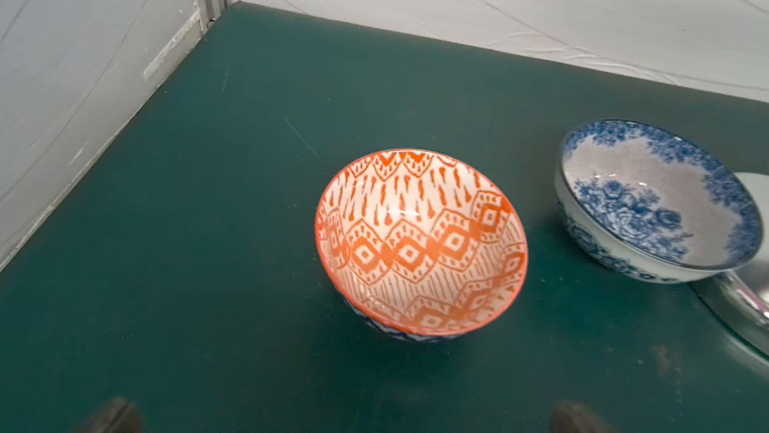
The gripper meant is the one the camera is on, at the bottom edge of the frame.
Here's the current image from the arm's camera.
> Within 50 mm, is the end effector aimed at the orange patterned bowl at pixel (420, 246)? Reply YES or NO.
NO
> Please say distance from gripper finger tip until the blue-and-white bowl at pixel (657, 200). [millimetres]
294
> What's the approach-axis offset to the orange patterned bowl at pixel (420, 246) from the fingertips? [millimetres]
159
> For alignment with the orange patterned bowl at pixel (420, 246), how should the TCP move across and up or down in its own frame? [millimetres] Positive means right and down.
47, 62
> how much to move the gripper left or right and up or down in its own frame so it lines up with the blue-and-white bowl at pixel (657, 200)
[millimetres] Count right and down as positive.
214, 51
